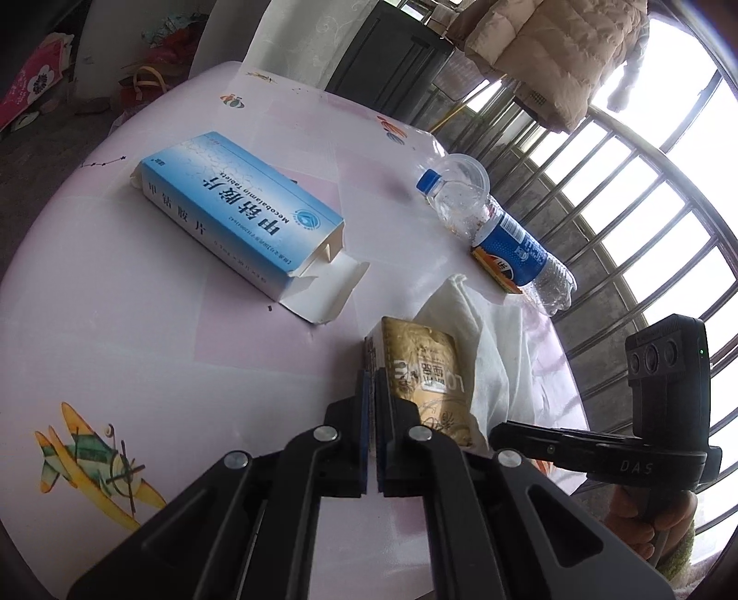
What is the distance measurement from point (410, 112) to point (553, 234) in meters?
0.737

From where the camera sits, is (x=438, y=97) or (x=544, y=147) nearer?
(x=544, y=147)

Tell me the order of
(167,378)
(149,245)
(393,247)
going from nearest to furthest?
(167,378) < (149,245) < (393,247)

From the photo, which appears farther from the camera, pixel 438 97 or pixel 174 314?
pixel 438 97

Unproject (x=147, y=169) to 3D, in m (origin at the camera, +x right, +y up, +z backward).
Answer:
(-0.134, 0.085, -0.116)

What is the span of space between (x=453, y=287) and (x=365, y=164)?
22.6 centimetres

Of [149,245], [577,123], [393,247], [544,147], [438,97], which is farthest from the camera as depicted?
[438,97]

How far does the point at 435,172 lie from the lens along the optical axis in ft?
0.965

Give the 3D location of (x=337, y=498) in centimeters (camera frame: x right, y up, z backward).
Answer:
(-1.5, -9.0, -11.3)

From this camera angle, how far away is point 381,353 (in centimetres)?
14.7

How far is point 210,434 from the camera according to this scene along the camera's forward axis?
0.101 metres

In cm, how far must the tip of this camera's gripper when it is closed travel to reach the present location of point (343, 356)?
3.4

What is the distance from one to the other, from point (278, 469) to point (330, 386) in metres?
0.084

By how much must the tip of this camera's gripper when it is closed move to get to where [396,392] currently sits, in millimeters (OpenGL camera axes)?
(14, -5, -2)

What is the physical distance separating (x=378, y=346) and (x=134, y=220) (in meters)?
0.173

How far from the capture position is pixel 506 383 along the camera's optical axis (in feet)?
0.523

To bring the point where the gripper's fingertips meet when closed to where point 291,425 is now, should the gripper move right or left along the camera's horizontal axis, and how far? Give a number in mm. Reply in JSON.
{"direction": "left", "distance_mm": 37}

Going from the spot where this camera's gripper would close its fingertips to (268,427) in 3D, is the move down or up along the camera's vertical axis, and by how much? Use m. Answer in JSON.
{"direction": "down", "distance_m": 0.020}

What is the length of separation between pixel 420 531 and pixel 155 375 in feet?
0.515

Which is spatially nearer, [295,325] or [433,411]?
[433,411]

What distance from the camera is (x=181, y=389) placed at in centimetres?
10.4

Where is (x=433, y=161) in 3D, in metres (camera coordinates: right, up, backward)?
(0.125, 0.287, -0.485)

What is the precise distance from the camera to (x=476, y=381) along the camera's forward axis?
0.492 ft

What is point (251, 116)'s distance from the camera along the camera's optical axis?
10.47 inches

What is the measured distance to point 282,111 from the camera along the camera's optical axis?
31.3 cm

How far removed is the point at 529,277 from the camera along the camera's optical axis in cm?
29.1
